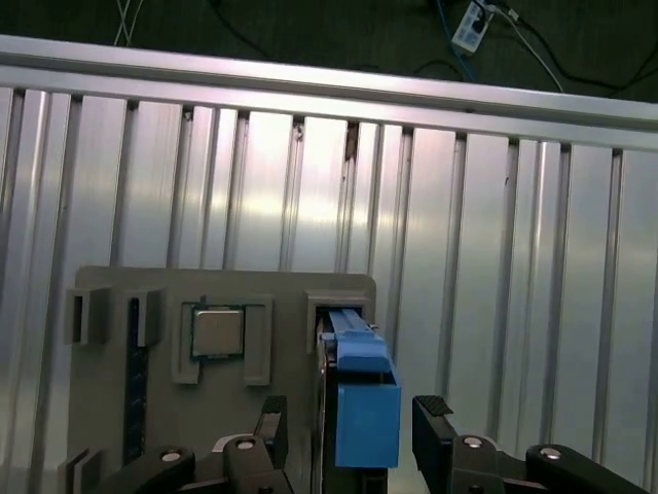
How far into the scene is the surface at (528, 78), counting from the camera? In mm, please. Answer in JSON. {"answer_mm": 1176}
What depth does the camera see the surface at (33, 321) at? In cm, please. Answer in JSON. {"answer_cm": 28}
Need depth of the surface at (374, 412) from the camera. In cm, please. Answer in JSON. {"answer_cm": 13}
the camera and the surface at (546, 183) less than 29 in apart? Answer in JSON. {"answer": true}
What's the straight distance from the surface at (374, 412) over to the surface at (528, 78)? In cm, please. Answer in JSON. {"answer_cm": 132}
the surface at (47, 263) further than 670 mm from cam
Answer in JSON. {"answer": false}
